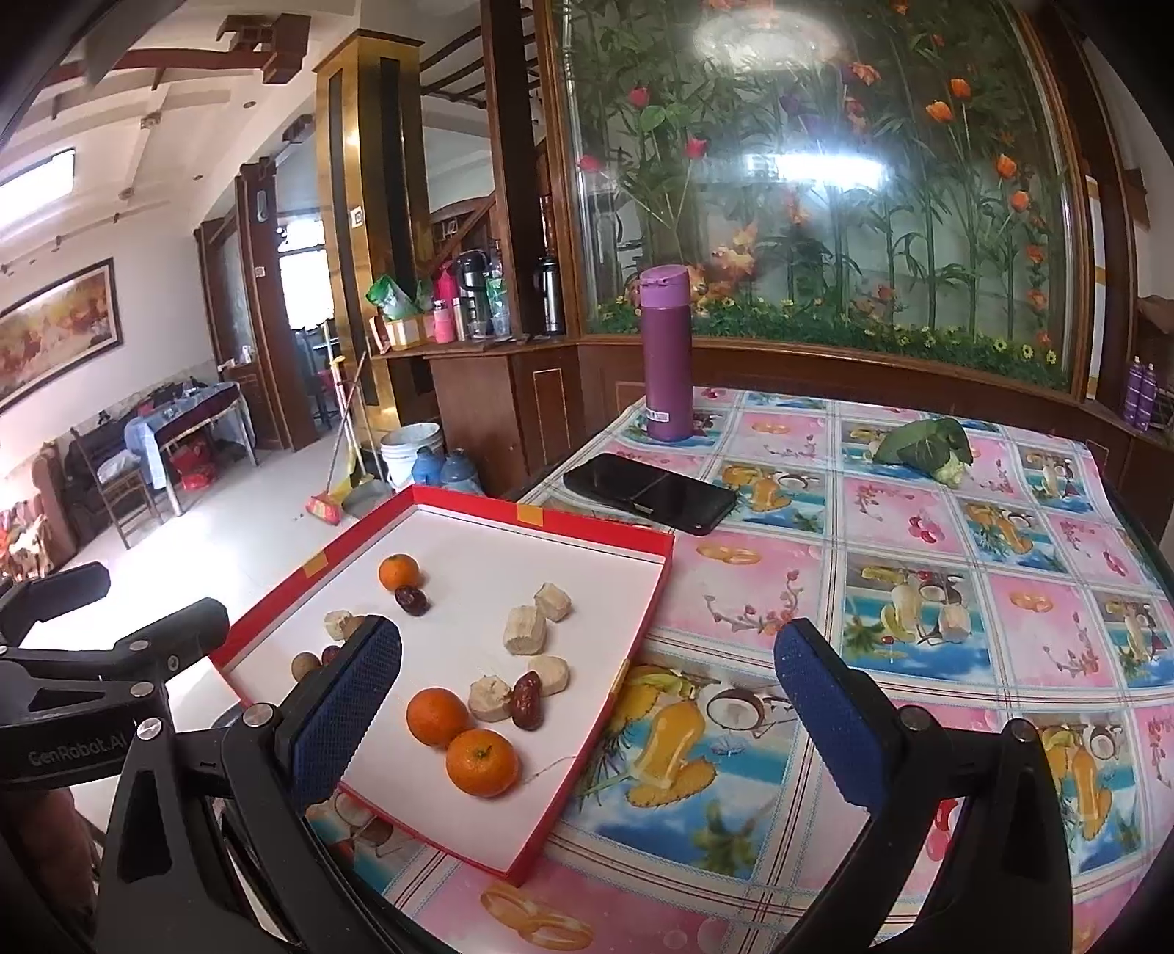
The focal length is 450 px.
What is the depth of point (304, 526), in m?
2.015
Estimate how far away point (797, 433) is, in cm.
55.1
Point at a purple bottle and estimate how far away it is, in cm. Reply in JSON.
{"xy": [666, 319], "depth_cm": 50.1}
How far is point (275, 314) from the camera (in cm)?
272.4
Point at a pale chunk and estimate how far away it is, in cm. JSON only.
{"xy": [527, 624], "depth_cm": 26.0}
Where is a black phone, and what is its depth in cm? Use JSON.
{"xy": [670, 498], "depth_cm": 41.5}
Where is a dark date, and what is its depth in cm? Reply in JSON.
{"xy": [527, 690], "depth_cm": 22.1}
